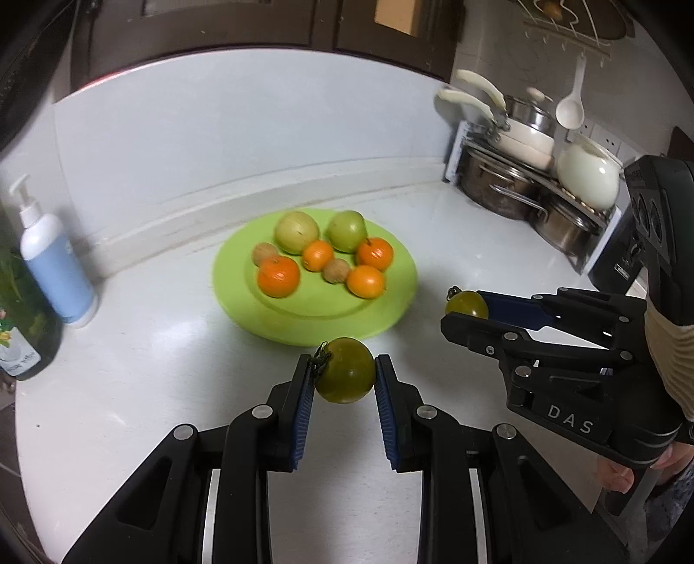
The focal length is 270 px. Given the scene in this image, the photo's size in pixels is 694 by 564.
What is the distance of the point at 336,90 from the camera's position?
1.016 ft

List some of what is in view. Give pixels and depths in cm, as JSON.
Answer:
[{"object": "green tomato", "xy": [345, 372], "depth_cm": 10.6}, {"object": "white worktop", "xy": [152, 369], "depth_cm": 18.7}]

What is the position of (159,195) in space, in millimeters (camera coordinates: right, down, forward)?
(-235, -127, 262)

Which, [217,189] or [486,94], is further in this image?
[486,94]

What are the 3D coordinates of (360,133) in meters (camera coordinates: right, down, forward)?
(0.028, -0.272, 0.390)

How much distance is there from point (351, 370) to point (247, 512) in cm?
7.3

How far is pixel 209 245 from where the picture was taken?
31.6 cm

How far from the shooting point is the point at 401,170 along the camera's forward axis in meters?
0.488

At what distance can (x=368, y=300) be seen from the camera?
0.862 feet

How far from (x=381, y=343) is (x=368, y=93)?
382mm

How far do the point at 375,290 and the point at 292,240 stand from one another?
0.106 metres

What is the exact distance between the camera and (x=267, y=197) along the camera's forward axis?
358 mm

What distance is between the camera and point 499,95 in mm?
359

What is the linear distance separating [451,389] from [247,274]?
0.230 meters

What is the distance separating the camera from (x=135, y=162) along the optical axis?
0.699 feet

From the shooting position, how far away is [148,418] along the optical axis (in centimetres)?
15.7

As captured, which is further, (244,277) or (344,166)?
(344,166)

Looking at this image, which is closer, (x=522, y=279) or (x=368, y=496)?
(x=368, y=496)
